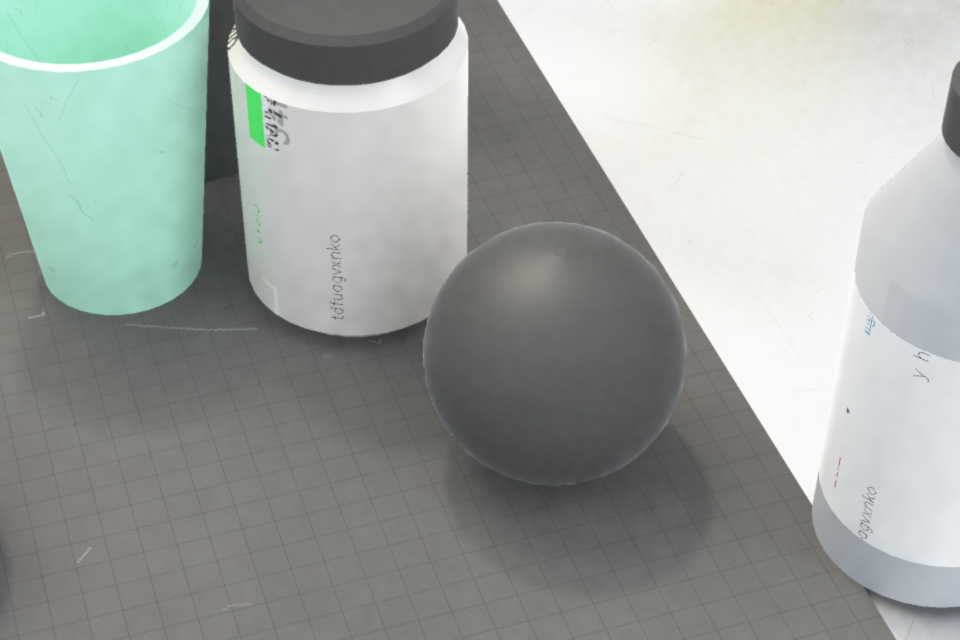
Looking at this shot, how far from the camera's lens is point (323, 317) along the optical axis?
21.17 inches

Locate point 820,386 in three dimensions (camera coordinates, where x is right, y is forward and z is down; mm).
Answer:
(94, 539, 18)

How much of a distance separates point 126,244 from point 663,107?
0.631ft

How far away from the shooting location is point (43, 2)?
1.771 feet

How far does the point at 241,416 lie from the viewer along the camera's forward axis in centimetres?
52.5

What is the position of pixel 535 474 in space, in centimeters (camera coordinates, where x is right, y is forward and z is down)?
(1.4, 48.1, 3.8)

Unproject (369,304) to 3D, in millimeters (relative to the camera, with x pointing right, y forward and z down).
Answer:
(-30, 534, -4)

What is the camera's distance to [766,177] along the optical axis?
1.998ft

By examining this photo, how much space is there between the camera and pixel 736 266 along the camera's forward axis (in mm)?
577

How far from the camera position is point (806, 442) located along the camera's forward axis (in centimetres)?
52.3

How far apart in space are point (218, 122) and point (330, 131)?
0.341 feet

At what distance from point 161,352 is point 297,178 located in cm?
7.2

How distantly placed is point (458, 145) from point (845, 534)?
0.144 metres

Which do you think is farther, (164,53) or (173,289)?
(173,289)

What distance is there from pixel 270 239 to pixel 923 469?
0.186m

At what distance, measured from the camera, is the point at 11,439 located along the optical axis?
0.518m

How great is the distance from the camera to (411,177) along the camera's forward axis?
511 millimetres

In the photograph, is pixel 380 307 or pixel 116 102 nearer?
pixel 116 102

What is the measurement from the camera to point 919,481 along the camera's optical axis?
452 millimetres

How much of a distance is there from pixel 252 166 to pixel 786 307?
16.0 centimetres
